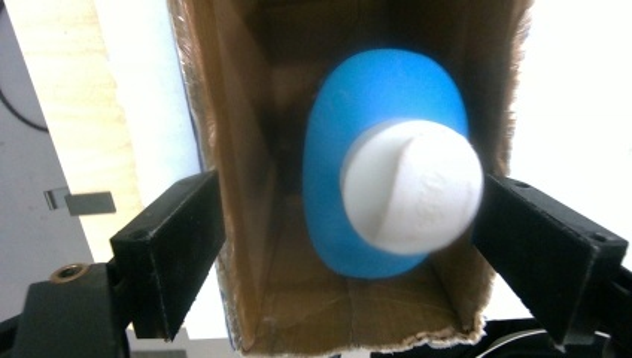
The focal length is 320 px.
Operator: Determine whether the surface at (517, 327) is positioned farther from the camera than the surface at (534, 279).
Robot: Yep.
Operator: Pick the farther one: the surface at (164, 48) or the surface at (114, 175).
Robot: surface at (114, 175)
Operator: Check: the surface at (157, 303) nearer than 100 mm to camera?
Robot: Yep.
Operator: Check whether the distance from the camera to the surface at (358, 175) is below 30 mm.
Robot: Nope.
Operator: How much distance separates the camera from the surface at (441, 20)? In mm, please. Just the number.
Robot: 143
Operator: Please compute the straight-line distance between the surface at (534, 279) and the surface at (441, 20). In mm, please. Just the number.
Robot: 117
